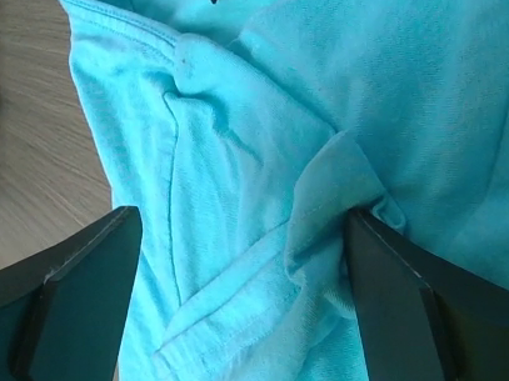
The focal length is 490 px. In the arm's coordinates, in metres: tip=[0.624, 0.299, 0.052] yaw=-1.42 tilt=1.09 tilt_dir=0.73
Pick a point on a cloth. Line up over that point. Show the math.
Cloth: at (418, 50)
Spot straight below the gripper: (282, 208)
Offset right in the picture: about 0.044 m
Offset up in the picture: about 0.047 m
Picture right, in the arm's axes = (cos(yaw), sin(yaw)) = (cos(-1.42), sin(-1.42)) = (0.150, -0.989)
Picture up, in the arm's axes = (-sin(yaw), cos(yaw)) = (0.989, 0.150)
Move = offset right * picture right + offset up * picture up = 0.044 * (0.150, -0.989) + 0.047 * (0.989, 0.150) = (0.053, -0.036) m
Goal = tip + move = (0.624, 0.299) + (0.053, -0.036) = (0.677, 0.263) m
Distance to move = sqrt(0.053^2 + (-0.036)^2) = 0.064 m
Lined up before moving (within 0.02 m)? 0.064 >= 0.02, so no
